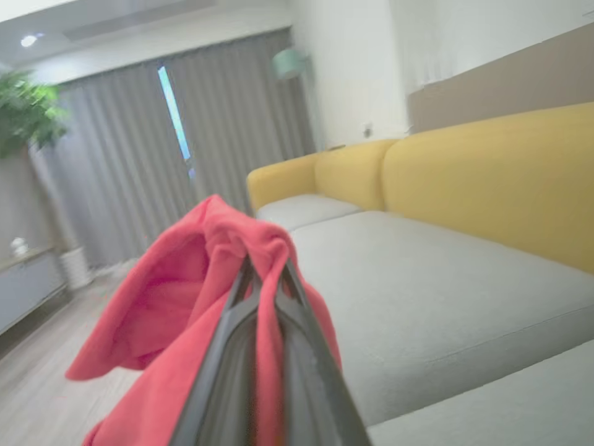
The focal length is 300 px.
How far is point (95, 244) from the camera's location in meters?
3.22

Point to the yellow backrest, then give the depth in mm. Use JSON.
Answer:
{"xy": [519, 179], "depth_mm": 861}

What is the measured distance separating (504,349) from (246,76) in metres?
3.45

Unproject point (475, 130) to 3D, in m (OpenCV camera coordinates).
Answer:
(0.592, -0.308, 1.070)

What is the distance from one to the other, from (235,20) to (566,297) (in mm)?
3554

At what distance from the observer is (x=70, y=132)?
3003mm

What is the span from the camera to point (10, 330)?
1.91 metres

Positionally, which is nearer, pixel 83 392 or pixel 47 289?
pixel 83 392

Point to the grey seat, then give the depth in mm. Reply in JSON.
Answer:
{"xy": [426, 297], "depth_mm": 698}

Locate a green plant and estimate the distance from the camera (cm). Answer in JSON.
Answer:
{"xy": [12, 111], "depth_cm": 214.1}

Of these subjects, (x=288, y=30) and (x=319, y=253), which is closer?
(x=319, y=253)

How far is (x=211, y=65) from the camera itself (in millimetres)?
3238

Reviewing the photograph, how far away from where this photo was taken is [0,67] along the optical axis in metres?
2.53

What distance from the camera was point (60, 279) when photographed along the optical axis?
2.24 m

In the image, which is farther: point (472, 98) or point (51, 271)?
point (51, 271)

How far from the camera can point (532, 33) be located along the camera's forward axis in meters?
1.27

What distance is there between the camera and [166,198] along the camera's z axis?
10.963 ft

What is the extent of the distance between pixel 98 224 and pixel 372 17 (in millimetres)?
3253

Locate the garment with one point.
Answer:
(179, 291)

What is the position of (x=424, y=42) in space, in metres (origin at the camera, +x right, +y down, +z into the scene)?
(0.695, -0.987, 1.741)

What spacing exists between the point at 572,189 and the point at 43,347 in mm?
2425
